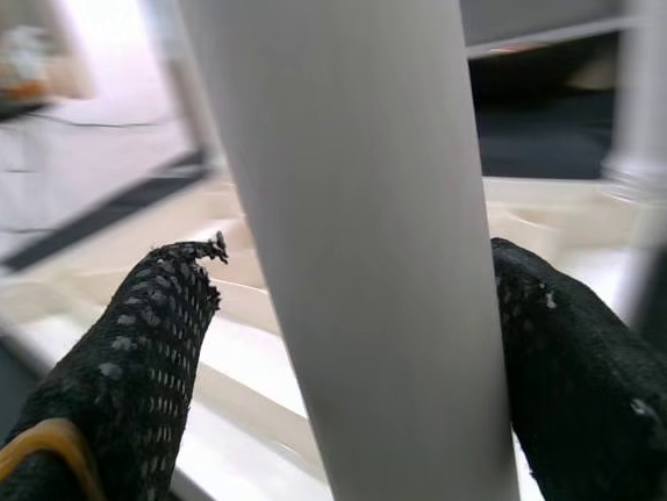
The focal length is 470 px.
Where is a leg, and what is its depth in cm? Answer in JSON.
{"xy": [352, 181], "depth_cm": 5.7}
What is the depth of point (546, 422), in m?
0.067
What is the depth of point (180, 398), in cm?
7.4
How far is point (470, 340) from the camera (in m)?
0.066
